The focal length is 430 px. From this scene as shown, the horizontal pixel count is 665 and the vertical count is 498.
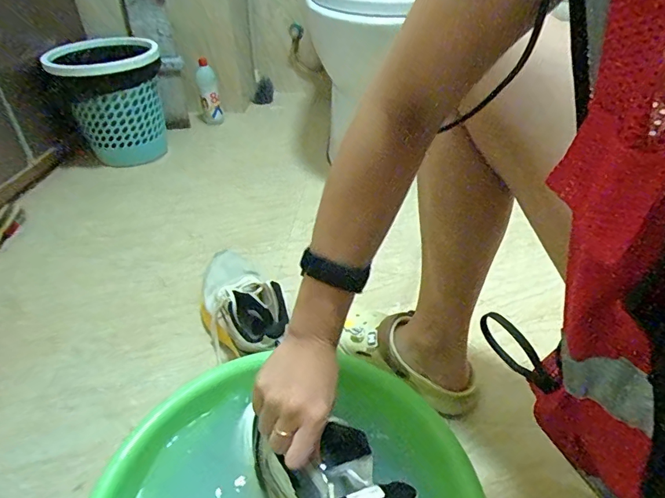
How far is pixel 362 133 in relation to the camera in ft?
1.182

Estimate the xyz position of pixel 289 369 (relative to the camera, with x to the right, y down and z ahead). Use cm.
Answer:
(-3.9, 10.8, 38.6)

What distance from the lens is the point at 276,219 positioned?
0.944 metres

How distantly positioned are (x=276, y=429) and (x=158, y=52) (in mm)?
1046

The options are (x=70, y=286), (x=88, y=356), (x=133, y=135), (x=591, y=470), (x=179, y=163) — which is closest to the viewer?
(x=591, y=470)

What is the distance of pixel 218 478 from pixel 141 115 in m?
0.902

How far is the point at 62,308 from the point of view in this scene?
29.62 inches

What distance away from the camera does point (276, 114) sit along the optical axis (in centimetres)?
152.7

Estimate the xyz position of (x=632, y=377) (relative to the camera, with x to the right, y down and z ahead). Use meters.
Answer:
(0.171, 0.073, 0.247)

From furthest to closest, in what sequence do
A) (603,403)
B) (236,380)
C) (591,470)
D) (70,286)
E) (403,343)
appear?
(70,286) → (403,343) → (236,380) → (591,470) → (603,403)

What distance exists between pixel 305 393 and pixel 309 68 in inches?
54.90

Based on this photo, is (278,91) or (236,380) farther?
(278,91)

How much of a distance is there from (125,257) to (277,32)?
0.943 metres

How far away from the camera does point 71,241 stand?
2.884 ft

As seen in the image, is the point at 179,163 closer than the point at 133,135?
No

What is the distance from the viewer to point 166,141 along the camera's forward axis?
3.885 feet

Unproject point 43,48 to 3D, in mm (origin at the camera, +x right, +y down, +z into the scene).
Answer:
(-610, -423, 908)

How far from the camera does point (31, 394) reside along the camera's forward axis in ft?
2.019

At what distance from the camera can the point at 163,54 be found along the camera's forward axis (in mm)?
1121

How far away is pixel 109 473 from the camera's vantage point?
1.359ft

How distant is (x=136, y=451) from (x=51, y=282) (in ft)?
1.763

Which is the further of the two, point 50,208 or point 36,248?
point 50,208

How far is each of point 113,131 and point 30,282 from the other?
41.9 centimetres
